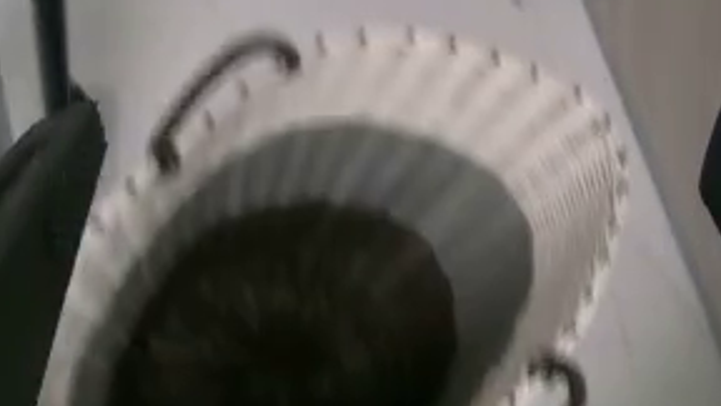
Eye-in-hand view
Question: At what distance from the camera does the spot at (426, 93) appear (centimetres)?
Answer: 74.9

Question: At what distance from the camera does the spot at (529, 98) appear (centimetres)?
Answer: 74.3

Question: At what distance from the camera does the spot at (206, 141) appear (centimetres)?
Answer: 61.4

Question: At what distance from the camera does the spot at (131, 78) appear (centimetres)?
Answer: 111.6

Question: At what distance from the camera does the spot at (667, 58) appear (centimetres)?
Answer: 126.1

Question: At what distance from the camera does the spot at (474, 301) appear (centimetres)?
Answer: 89.5

